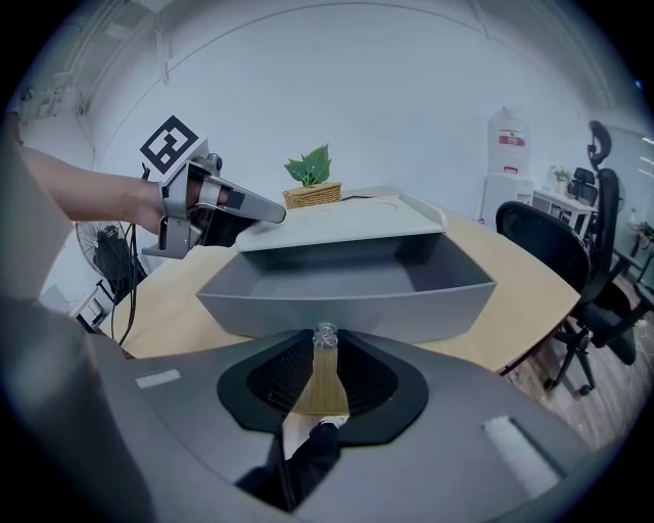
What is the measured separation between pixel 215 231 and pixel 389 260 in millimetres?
249

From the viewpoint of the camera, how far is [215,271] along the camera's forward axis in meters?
0.293

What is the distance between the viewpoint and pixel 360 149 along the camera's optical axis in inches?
31.43

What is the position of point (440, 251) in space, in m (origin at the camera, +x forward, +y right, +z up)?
(0.141, 0.119, 0.006)

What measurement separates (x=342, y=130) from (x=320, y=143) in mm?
154

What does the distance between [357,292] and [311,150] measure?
941mm

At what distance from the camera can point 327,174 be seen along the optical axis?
48.5 cm

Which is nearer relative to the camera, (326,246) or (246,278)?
(246,278)

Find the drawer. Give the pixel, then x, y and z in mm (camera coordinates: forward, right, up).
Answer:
(347, 281), at (186, 24, -30)

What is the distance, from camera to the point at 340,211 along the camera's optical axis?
0.221m

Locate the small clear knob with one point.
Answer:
(325, 334)

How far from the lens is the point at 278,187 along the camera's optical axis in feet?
3.017

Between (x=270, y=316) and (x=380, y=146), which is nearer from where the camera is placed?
(x=270, y=316)

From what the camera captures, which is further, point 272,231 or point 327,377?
point 272,231

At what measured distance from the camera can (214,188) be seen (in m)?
0.138

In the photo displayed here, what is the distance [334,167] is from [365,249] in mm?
836

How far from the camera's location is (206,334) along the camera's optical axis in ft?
0.497

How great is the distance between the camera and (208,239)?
0.188 m

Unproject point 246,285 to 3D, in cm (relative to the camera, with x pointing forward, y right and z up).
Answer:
(18.7, -10.7, -3.8)
